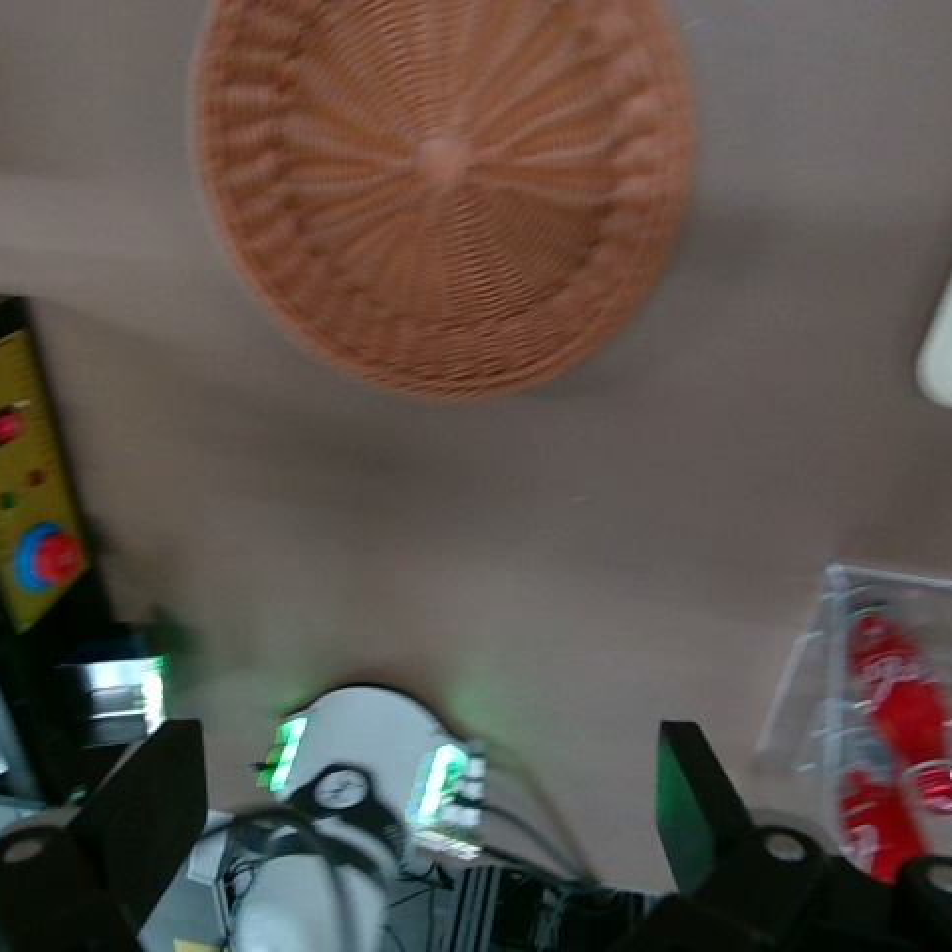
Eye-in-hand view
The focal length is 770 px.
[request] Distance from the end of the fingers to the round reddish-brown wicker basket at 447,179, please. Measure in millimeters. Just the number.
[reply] 413
